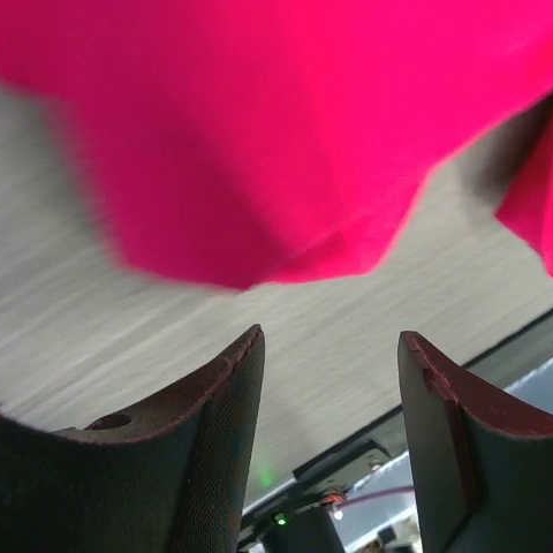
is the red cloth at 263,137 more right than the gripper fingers No
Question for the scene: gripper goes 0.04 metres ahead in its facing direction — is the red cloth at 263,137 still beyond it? No
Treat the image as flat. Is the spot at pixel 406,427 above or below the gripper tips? Below
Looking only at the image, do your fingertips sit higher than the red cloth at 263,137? No
